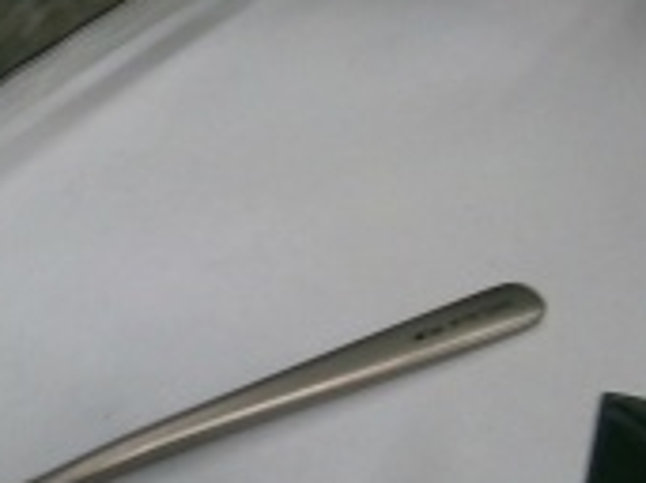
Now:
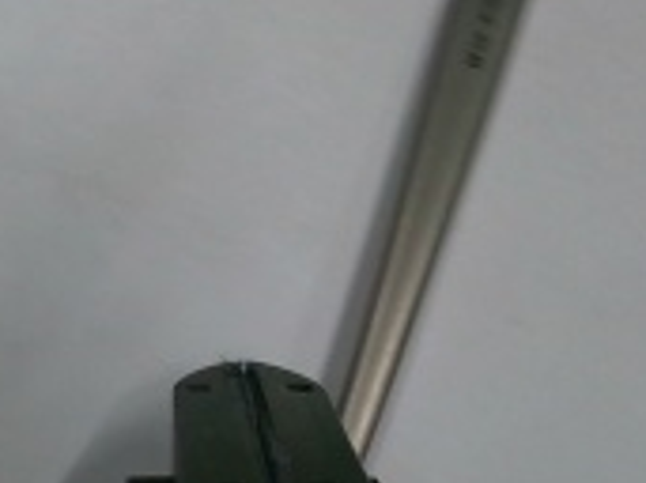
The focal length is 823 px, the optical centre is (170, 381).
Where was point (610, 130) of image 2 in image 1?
hidden
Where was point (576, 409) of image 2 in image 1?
out of view
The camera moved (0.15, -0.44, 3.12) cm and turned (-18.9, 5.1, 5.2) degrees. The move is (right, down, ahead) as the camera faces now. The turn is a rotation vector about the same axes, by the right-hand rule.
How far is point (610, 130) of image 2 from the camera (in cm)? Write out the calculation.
In image 1: hidden, so can't triangulate
Depth by eye ≈ 13.9 cm
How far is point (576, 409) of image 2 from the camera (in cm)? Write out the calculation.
In image 1: out of view, so can't triangulate
Depth by eye ≈ 12.1 cm
